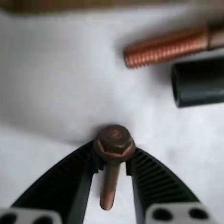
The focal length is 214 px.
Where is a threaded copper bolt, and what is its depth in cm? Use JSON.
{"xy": [167, 47], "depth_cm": 8.2}
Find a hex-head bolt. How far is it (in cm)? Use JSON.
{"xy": [114, 141], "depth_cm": 10.8}
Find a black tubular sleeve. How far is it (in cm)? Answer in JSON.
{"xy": [220, 78], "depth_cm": 8.1}
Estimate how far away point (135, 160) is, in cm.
11.2
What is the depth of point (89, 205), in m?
0.160
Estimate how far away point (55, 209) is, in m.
0.081
